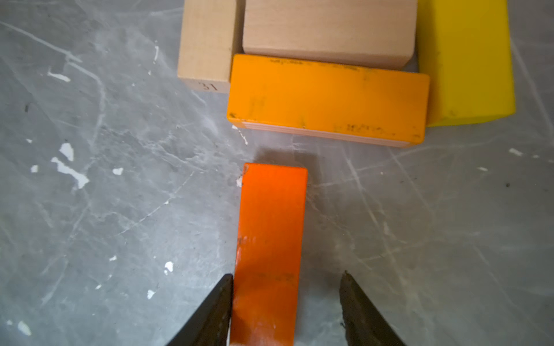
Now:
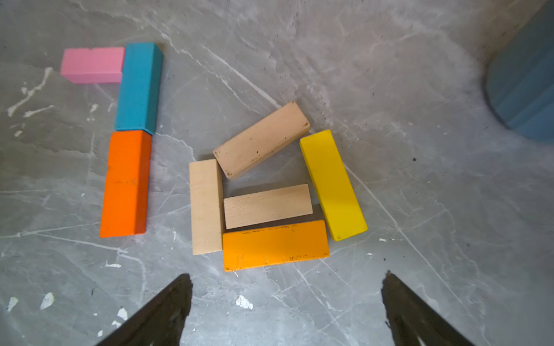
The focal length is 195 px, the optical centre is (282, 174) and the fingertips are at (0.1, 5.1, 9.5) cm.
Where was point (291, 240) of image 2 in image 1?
[358, 95]
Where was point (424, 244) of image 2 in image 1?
out of view
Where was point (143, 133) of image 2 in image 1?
out of view
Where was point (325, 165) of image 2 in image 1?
out of view
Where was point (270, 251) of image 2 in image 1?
[313, 105]
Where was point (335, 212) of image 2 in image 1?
[460, 64]
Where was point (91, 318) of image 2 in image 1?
[23, 144]
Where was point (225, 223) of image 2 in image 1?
[243, 35]
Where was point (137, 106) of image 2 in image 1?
out of view
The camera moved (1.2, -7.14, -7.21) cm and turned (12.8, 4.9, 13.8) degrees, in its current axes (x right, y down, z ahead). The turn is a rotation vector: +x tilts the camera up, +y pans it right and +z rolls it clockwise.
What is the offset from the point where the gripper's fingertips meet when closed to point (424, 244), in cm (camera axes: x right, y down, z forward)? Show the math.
In image 1: out of view, so can't triangulate
Estimated depth ≈ 18.1 cm
Right of the camera ≈ 13.1 cm
Down from the camera ≈ 6.1 cm
Offset = (right, down, depth) − fingertips = (13.1, 6.1, 18.1) − (0.1, 5.1, 9.5) = (13.0, 1.0, 8.6) cm
Between the fingers? no
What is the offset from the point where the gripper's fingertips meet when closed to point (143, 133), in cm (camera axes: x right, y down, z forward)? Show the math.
In image 1: out of view, so can't triangulate
Estimated depth ≈ 18.8 cm
Right of the camera ≈ -13.5 cm
Down from the camera ≈ -3.7 cm
Offset = (right, down, depth) − fingertips = (-13.5, -3.7, 18.8) − (0.1, 5.1, 9.5) = (-13.6, -8.8, 9.3) cm
Between the fingers? no
